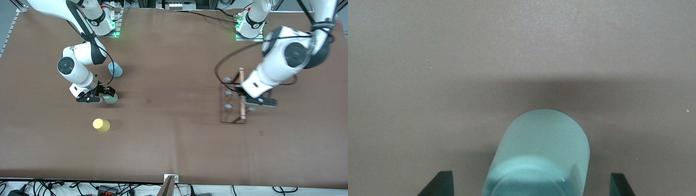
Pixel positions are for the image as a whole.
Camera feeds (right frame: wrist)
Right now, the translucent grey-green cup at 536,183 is 2 centimeters from the gripper tips.
